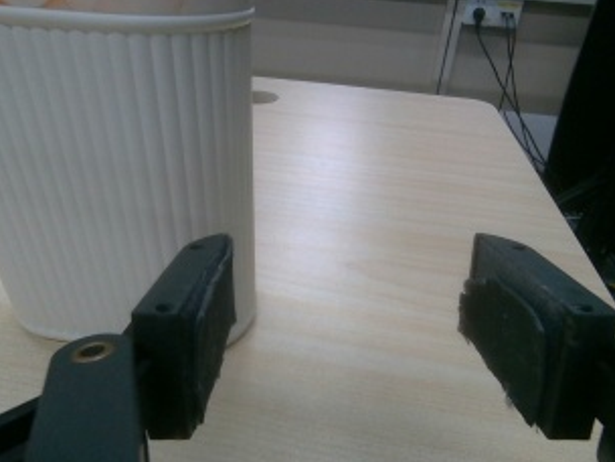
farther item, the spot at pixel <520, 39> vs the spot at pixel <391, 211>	the spot at pixel <520, 39>
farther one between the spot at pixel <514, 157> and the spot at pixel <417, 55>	the spot at pixel <417, 55>
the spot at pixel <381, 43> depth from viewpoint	5.0 ft
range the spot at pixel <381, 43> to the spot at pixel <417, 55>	0.4 ft
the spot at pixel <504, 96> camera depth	5.2 ft
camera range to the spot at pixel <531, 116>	5.3 ft
